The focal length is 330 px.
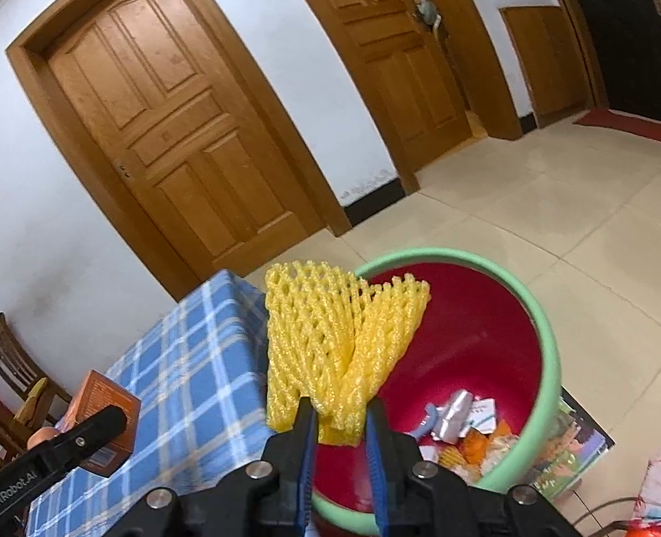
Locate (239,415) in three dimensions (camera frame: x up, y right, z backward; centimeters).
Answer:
(-11.4, -7.4, -23.8)

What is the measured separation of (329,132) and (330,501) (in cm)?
155.8

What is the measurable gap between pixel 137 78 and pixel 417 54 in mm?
1633

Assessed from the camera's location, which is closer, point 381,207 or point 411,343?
point 411,343

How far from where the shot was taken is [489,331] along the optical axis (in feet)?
1.021

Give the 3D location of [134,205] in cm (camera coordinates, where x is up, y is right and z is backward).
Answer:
(37.1, -101.9, -151.6)

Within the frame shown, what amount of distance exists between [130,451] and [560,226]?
133.1cm

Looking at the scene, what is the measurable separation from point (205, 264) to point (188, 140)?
71.3cm

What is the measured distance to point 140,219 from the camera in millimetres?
1519

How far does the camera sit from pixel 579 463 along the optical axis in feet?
0.890

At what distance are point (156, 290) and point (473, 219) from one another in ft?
5.062

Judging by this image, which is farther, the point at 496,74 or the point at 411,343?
the point at 496,74

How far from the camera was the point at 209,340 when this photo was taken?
353 millimetres

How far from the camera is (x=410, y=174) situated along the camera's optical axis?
1.711 metres

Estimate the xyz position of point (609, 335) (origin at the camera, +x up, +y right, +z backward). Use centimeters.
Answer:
(-13.5, 71.2, -61.5)

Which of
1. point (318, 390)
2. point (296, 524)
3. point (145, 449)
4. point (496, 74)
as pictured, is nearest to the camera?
point (296, 524)

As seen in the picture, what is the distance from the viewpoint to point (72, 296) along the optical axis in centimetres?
138.5

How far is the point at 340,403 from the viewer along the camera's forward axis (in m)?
0.125

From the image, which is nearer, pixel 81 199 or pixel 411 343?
pixel 411 343

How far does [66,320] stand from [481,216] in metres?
2.160

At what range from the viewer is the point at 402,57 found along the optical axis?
1.738 meters

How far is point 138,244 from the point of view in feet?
4.713

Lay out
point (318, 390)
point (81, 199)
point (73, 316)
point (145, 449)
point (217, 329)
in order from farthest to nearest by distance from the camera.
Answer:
point (73, 316) > point (81, 199) > point (217, 329) > point (145, 449) > point (318, 390)
